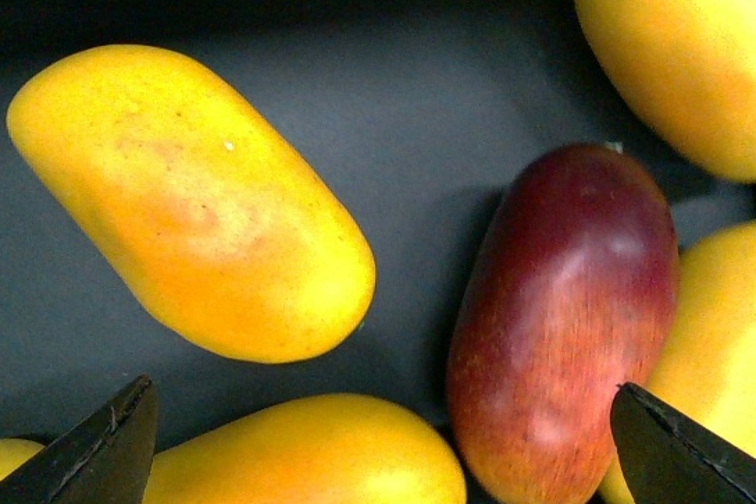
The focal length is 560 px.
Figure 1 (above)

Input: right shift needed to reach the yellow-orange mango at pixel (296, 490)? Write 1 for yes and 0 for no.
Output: 0
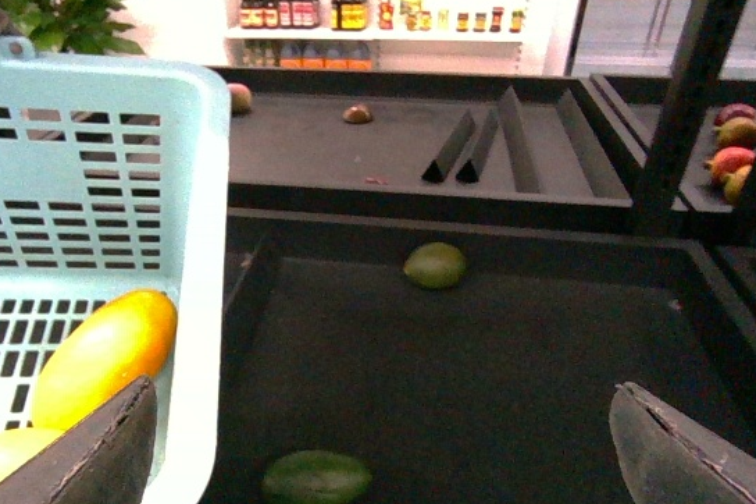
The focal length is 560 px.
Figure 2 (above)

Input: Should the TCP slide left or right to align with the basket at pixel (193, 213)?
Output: left
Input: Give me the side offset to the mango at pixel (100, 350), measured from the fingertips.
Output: left 6.2 inches
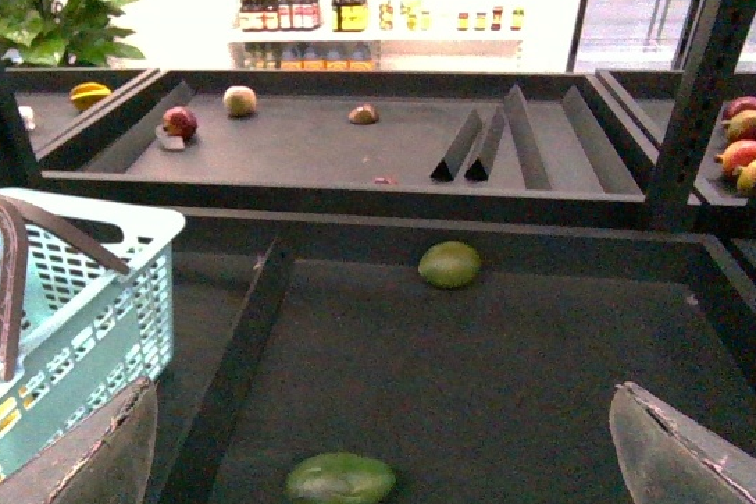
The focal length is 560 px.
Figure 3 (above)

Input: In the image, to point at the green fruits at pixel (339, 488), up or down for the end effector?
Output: down
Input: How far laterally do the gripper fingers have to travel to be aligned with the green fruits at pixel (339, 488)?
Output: left 0.3 inches
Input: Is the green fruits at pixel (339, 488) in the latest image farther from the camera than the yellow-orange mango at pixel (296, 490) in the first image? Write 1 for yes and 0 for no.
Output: 1
